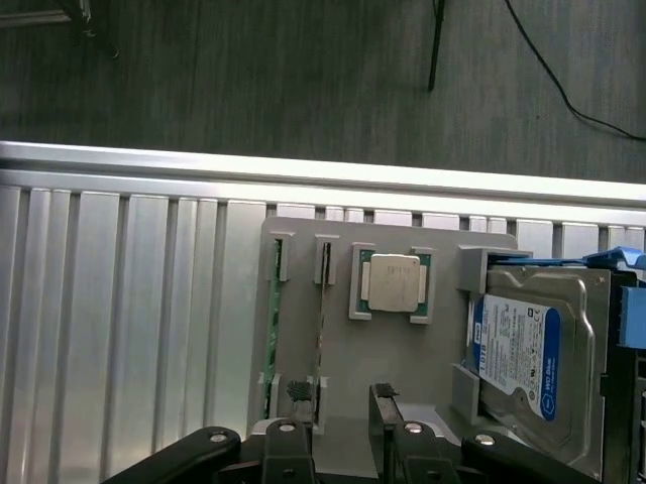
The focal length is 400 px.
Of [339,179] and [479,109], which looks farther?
[479,109]

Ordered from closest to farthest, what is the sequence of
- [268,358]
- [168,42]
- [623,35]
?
[268,358]
[168,42]
[623,35]

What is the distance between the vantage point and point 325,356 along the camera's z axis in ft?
1.022

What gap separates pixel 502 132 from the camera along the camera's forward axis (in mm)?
1207

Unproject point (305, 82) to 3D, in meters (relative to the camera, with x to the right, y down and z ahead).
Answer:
(-0.050, -0.491, 1.181)

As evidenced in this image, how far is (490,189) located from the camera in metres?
0.333

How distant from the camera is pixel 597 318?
0.583 ft

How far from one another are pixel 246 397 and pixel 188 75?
3.638 ft

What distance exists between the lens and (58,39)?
115.7 centimetres

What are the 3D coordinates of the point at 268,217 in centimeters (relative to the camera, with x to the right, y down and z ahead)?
(-4.4, -2.4, 32.7)

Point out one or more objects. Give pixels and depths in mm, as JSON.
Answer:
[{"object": "square silver processor chip", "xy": [394, 281], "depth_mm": 304}, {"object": "grey holder", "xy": [404, 374], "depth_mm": 313}, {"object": "blue-white label", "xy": [520, 353], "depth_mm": 234}, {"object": "dark floor", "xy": [304, 71], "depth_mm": 1183}]

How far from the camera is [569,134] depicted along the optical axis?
121.9 cm

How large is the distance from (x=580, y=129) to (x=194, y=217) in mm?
1323

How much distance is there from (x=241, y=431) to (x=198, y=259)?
14.2 centimetres

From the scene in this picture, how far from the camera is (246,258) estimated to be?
0.321m

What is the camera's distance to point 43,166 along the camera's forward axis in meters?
0.321

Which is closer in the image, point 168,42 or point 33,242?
point 33,242

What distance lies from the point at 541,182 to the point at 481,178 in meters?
0.052
